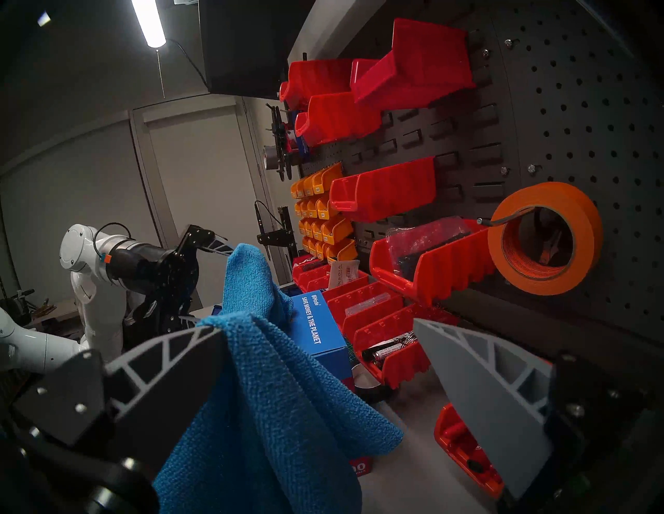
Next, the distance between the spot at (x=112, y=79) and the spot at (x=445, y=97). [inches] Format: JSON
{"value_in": 119.4}

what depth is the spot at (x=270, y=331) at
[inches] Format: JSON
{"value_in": 4.1}

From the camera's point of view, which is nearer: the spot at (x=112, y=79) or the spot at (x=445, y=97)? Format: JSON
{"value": "spot at (x=445, y=97)"}

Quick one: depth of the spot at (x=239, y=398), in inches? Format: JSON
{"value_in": 3.9}

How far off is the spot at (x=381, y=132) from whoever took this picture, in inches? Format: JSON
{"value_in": 20.1}

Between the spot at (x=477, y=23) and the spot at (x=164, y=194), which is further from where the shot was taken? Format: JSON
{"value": "spot at (x=164, y=194)"}

